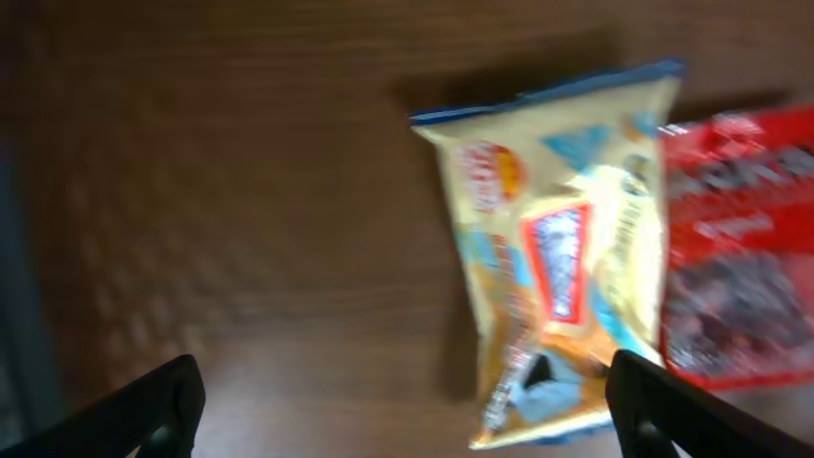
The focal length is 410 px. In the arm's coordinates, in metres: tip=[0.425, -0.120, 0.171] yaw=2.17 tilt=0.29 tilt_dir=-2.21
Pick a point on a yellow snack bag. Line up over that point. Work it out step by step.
Yellow snack bag: at (550, 159)
Going straight down, the gripper lands at: (433, 233)
Offset right in the image ≈ 0.059 m
Offset up in the image ≈ 0.049 m
Image right, in the arm's axes = (cos(yaw), sin(yaw)) = (cos(2.17), sin(2.17)) = (-0.564, 0.826)
Image up, in the arm's axes = (-sin(yaw), cos(yaw)) = (-0.826, -0.564)
Move = offset right * image right + offset up * image up = 0.059 * (-0.564, 0.826) + 0.049 * (-0.826, -0.564) = (-0.074, 0.021) m
Target = tip + move = (0.425, -0.120) + (-0.074, 0.021) = (0.351, -0.099) m
Length of the move = sqrt((-0.074)^2 + 0.021^2) = 0.077 m
Lined up before the move (within 0.02 m)? 0.077 >= 0.02, so no
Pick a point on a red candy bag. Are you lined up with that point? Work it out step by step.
Red candy bag: at (739, 299)
Going straight down, the gripper lands at: (433, 233)
Offset right in the image ≈ 0.173 m
Offset up in the image ≈ -0.026 m
Image right, in the arm's axes = (cos(yaw), sin(yaw)) = (cos(2.17), sin(2.17)) = (-0.564, 0.826)
Image up, in the arm's axes = (-sin(yaw), cos(yaw)) = (-0.826, -0.564)
Move = offset right * image right + offset up * image up = 0.173 * (-0.564, 0.826) + (-0.026) * (-0.826, -0.564) = (-0.076, 0.158) m
Target = tip + move = (0.425, -0.120) + (-0.076, 0.158) = (0.349, 0.038) m
Length of the move = sqrt((-0.076)^2 + 0.158^2) = 0.175 m
Lined up (within 0.02 m)? 0.175 >= 0.02, so no
